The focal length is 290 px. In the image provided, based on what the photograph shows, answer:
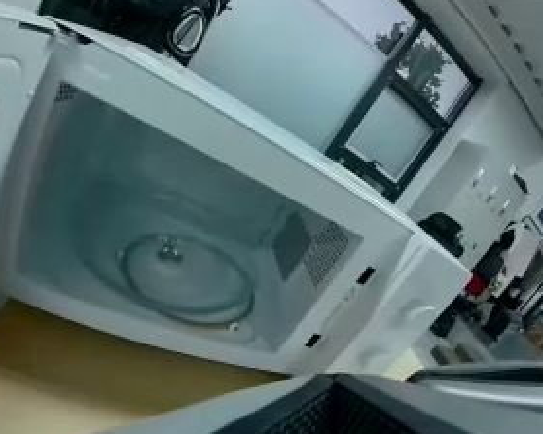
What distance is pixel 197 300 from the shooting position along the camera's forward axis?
1.126 ft

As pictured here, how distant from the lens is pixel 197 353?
304 mm

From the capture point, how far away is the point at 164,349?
300 mm

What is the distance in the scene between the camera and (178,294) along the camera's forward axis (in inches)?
13.15

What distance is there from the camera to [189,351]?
0.990 feet

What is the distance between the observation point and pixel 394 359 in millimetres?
317

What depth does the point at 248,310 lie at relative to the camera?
14.62 inches

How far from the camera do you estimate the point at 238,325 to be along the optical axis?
0.34m

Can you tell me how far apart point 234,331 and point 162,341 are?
8.2 centimetres

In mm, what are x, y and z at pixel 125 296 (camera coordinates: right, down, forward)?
(-153, 80, 291)

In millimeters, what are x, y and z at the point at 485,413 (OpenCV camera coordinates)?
(57, 55, 58)

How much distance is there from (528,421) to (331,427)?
6.7cm

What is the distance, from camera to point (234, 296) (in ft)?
1.25

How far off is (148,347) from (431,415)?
297 millimetres

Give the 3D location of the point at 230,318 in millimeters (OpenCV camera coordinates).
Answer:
(-51, 121, 345)
